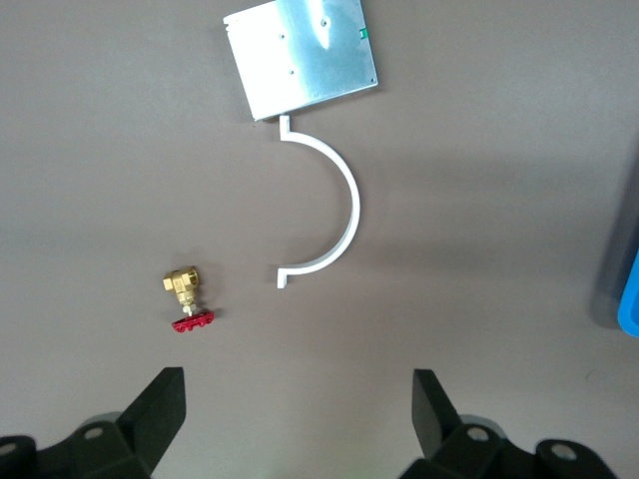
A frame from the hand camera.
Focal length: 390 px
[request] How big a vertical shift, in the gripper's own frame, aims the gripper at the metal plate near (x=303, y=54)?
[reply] 9.0 inches up.
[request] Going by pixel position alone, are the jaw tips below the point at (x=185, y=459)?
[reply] No.
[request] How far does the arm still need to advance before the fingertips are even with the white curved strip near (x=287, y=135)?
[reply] 10.3 inches.
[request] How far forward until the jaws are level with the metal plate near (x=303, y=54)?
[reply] 9.1 inches.
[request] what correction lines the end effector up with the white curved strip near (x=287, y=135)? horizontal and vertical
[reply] 1.1 inches left, 6.1 inches up.
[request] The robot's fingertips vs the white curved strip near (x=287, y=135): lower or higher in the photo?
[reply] Lower.
